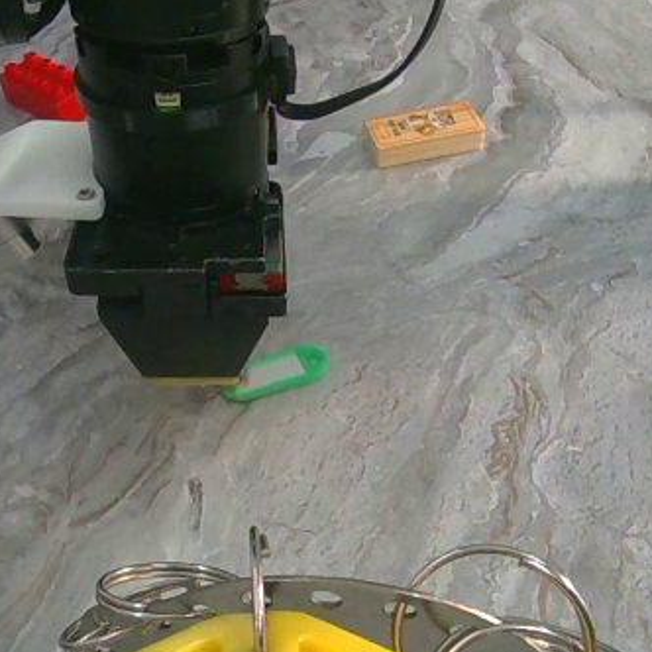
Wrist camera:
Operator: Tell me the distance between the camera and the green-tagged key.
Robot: Approximately 335 mm.
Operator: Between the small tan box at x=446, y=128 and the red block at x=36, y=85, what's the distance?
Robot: Approximately 252 mm.
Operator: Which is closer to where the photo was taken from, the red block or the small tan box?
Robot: The small tan box.
